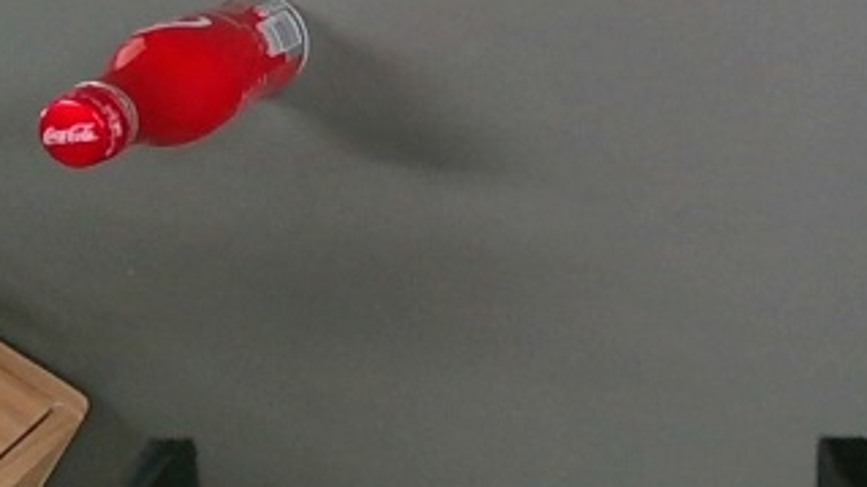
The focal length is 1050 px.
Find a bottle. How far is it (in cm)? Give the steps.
Pixel: (183, 72)
Opposite edges: (154, 25), (191, 139)
Span in the image = √((191 - 154)² + (139 - 25)²) = 120 px
True span ≈ 5.0 cm
Distance = focal length × true span / span in the image = 1050 × 5.0 / 120 = 43.8 cm
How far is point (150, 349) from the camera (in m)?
0.589
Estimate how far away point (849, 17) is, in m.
0.522
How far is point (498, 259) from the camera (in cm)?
56.3
